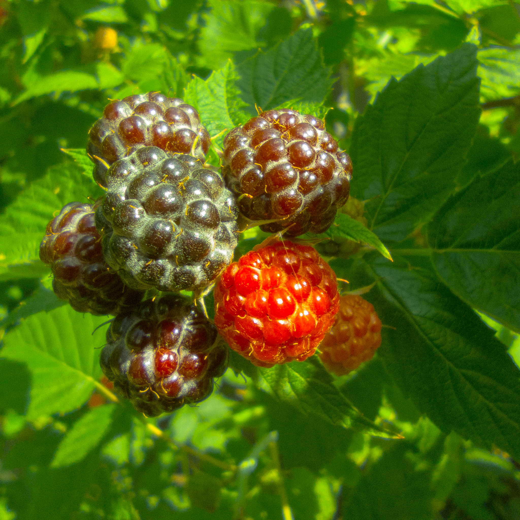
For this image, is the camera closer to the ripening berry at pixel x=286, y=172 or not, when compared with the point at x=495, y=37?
yes
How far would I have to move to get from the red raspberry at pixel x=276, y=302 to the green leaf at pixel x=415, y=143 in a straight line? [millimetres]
27 mm
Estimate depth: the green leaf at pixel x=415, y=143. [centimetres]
6.7 cm
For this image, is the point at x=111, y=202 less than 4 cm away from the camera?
no
